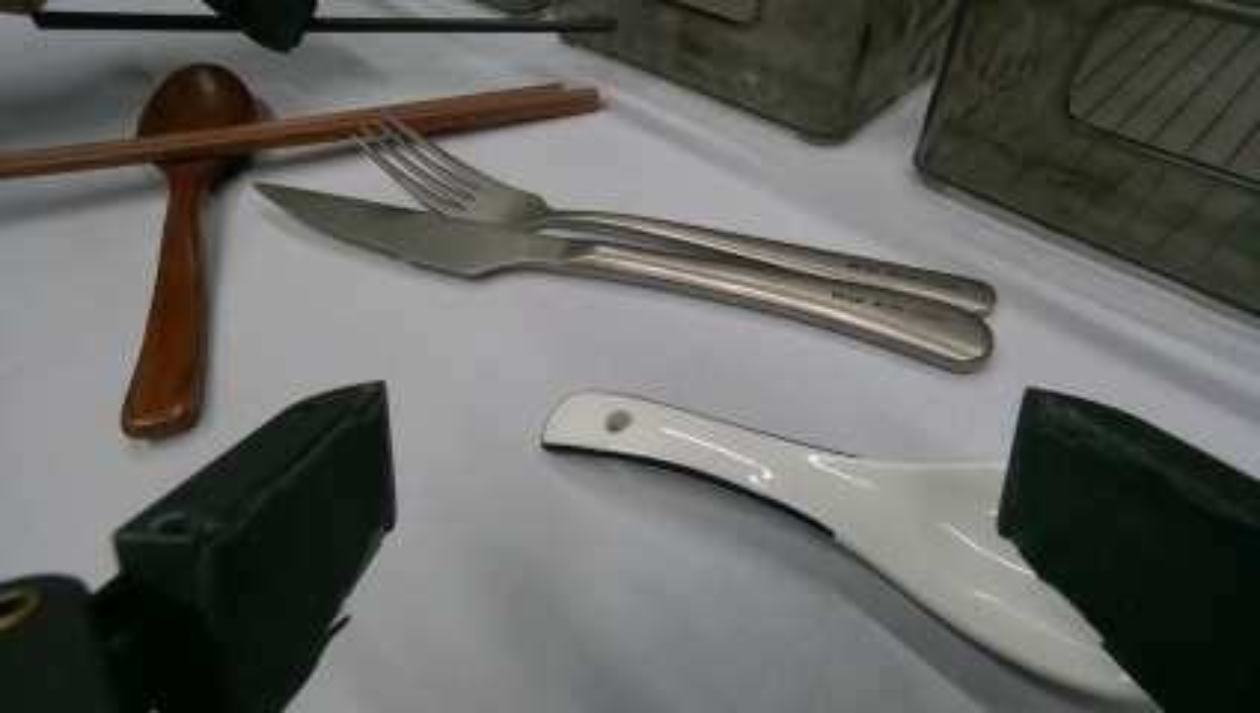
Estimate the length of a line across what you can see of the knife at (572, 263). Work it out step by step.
Physical size ≈ 21.6 cm
Opposite edges: (280, 207), (992, 344)
Size in the image = √((992 − 280)² + (344 − 207)²) = 725 px
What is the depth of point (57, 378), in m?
0.179
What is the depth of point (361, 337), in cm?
17.9
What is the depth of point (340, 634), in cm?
12.6
